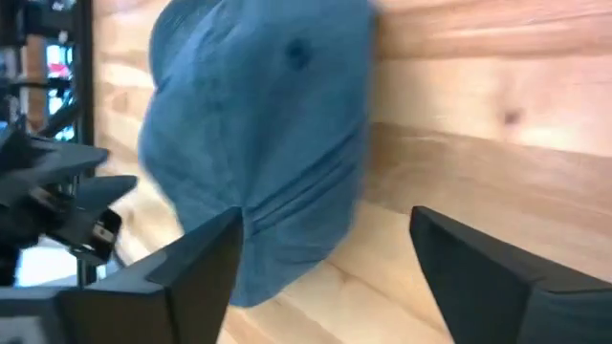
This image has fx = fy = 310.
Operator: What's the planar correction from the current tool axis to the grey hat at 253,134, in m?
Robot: left by 0.033 meters and up by 0.023 meters
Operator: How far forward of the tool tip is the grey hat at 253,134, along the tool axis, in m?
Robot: 0.038 meters
